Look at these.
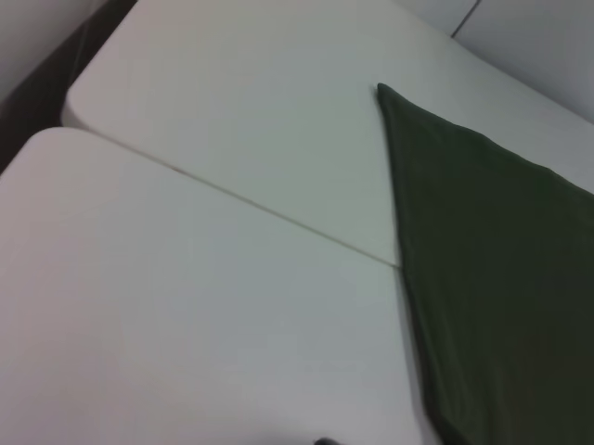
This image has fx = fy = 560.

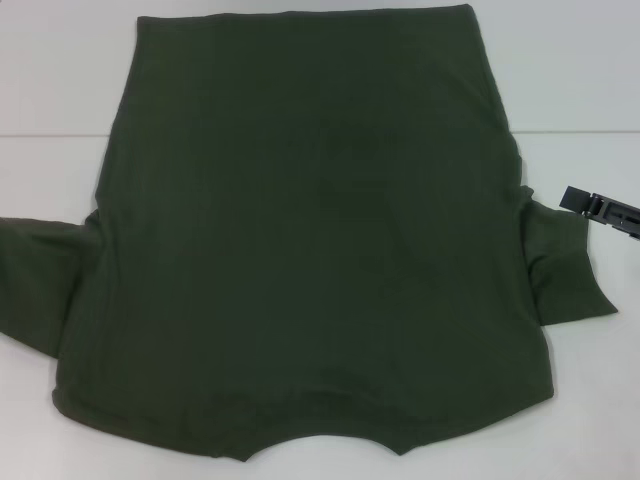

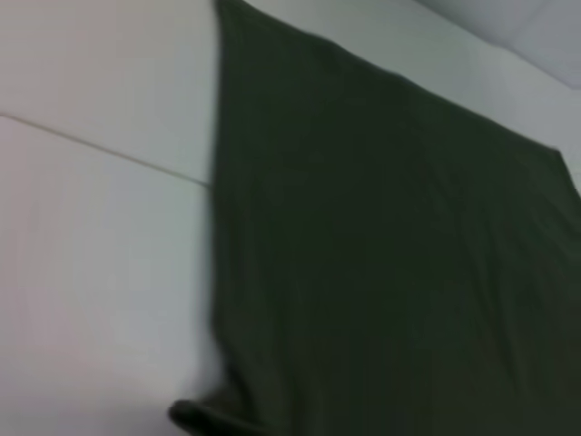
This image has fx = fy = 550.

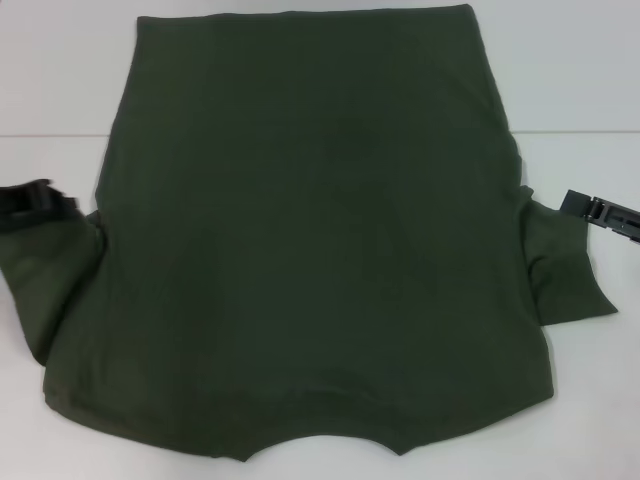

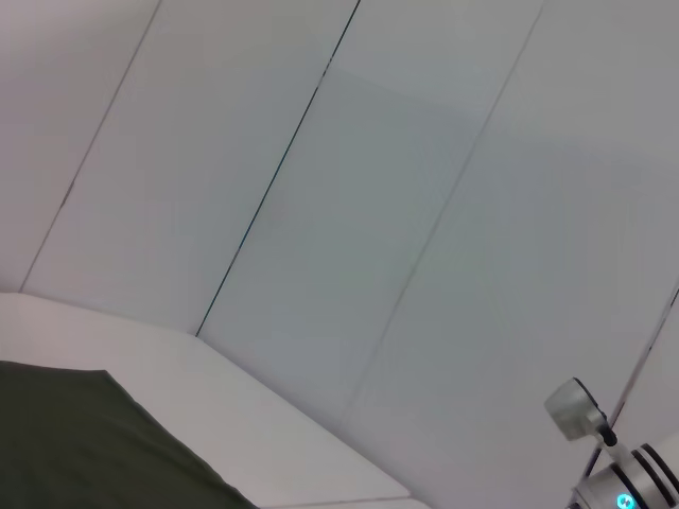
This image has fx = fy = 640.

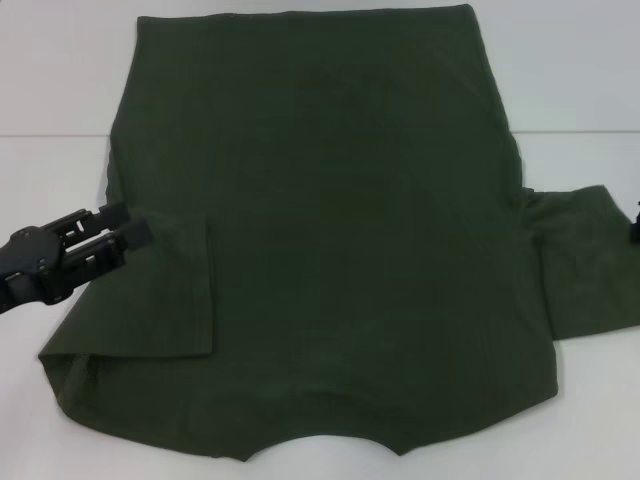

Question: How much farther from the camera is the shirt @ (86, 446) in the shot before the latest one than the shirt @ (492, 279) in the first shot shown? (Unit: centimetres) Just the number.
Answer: 16.3

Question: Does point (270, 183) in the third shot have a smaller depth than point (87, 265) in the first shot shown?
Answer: no

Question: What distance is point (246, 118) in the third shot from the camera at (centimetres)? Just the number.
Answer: 44.1

